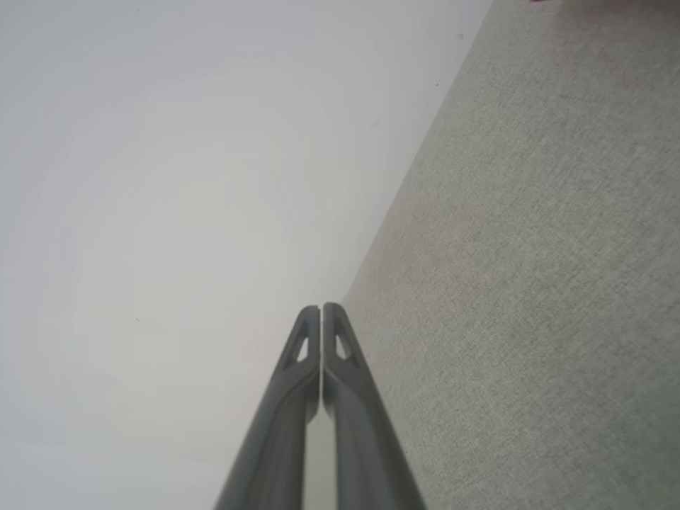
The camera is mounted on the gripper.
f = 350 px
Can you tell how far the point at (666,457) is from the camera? 4.7 inches
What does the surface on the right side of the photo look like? It is a plain grey surface with a fine, speckled texture.
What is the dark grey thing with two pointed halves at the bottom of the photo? The robot's gripper fingers
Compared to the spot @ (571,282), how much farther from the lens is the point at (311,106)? 12.1 inches
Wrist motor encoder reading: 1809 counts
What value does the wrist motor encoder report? The wrist motor encoder reports 1809 counts.
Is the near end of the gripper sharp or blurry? Blurry
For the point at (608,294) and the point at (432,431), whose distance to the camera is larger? the point at (432,431)
